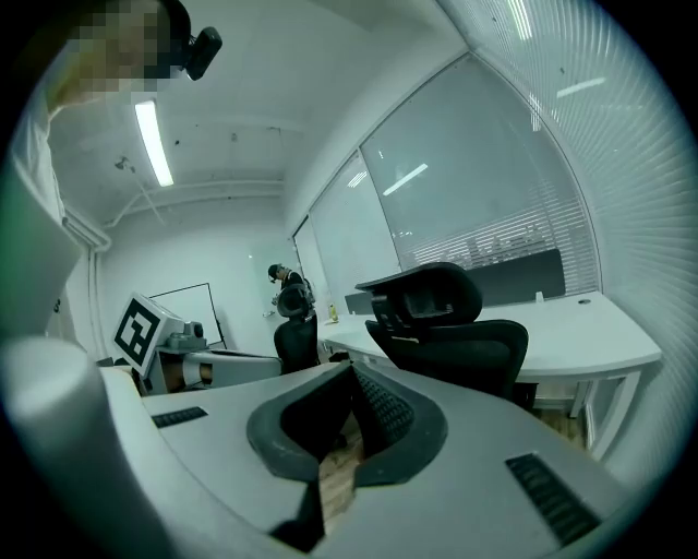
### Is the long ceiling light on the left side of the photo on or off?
on

### I'd like the distance from the camera to the surface at (x=215, y=186). In meters, please.
2.29 metres.

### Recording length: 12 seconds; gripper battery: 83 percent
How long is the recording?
12 seconds

### Check which of the chair at (x=447, y=328) and the surface at (x=309, y=247) is farther from the camera.
The surface at (x=309, y=247).

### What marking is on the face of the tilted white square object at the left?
It has a black and white square marker pattern, like a printed tag.

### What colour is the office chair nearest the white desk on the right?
black

